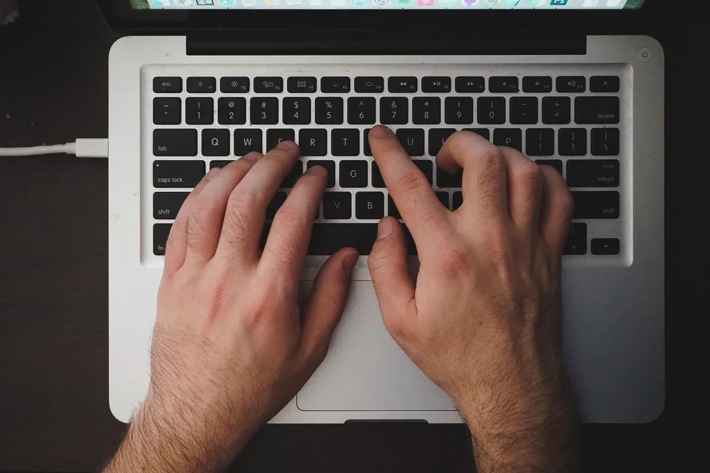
range to the function key row @ column 397, row 83 (cm):
35
the macbook keyboard @ column 420, row 126 range from camera (cm):
35
camera depth of the enter key @ column 593, row 173 (cm):
35
